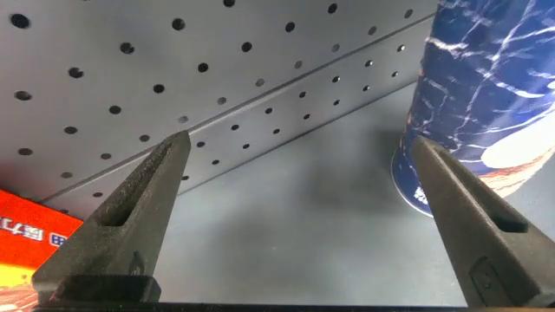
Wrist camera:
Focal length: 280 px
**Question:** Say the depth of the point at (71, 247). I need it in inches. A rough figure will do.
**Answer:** Looks like 3 inches.

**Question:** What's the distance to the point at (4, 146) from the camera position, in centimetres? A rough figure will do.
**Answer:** Estimated at 13 centimetres.

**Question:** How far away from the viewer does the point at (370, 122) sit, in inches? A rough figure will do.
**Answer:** 9 inches, roughly.

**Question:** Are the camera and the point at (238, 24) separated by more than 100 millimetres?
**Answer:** Yes

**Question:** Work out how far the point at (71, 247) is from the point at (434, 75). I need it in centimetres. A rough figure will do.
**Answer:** Somewhere around 13 centimetres.

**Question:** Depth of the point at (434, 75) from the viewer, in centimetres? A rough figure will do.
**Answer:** Maybe 10 centimetres.

